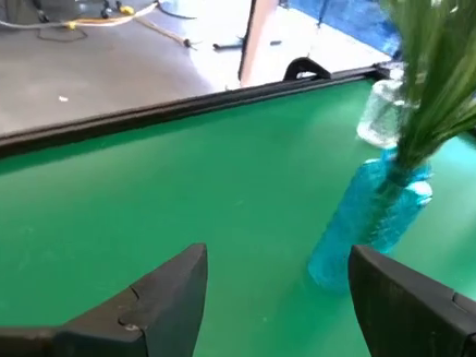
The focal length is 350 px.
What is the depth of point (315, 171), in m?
0.450
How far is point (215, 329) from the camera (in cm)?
27.4
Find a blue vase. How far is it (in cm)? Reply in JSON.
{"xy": [388, 194], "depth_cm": 24.5}
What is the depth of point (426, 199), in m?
0.243
